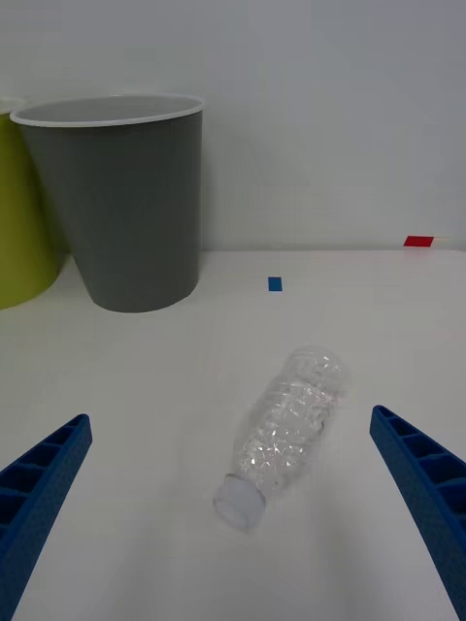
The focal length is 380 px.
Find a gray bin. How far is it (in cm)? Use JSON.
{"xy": [125, 190], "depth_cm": 39.1}
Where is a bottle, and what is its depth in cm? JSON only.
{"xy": [277, 439], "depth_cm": 33.8}
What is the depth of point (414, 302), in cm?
50.7
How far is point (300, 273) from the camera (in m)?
0.576
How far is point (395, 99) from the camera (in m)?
0.505
